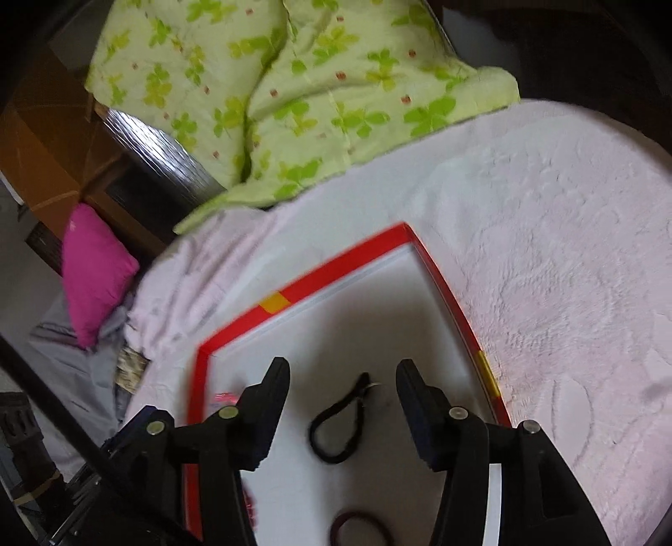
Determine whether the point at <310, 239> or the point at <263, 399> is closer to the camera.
The point at <263, 399>.
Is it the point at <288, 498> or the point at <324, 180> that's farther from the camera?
The point at <324, 180>.
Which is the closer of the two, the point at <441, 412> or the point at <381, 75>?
The point at <441, 412>.
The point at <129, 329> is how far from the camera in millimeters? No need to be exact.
~484 millimeters.
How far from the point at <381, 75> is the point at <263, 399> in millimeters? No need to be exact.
~559 millimeters.
